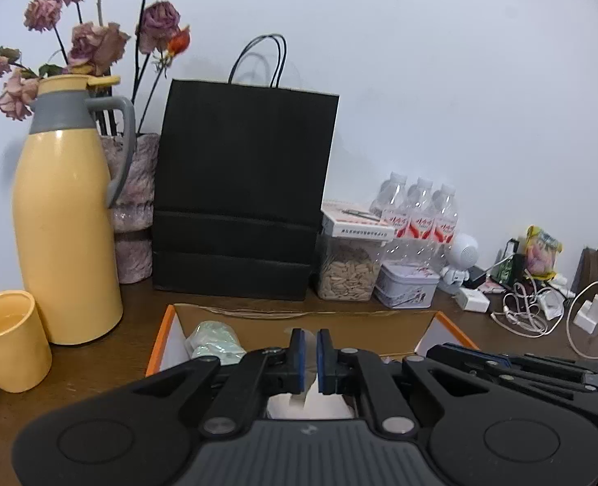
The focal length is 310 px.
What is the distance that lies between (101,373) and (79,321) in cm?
7.0

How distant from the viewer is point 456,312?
0.523m

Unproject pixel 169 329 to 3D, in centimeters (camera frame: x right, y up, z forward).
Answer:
(-12.5, -8.0, 26.3)

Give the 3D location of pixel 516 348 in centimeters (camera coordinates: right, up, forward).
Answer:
(38.9, -18.2, 41.4)

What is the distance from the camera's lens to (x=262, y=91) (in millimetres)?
399

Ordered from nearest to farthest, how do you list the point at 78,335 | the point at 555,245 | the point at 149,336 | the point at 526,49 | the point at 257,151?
the point at 78,335 → the point at 149,336 → the point at 257,151 → the point at 526,49 → the point at 555,245

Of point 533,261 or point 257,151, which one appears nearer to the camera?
point 257,151

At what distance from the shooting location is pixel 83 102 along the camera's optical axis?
0.805 feet

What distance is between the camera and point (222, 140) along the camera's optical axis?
1.351 feet

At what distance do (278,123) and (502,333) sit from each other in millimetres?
536

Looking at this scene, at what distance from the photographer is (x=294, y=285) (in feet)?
1.588

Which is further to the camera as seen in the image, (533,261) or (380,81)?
(533,261)

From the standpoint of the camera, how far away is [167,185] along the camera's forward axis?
416 mm

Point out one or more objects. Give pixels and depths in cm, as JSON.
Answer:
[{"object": "cardboard box", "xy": [310, 317], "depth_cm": 33.0}, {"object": "black paper bag", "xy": [244, 183], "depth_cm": 43.3}, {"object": "counter", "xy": [138, 309], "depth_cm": 39.0}]

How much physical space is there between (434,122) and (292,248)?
1.321 ft

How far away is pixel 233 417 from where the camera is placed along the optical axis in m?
0.060

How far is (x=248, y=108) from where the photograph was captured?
40.3 cm

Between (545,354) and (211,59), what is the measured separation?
0.815 m
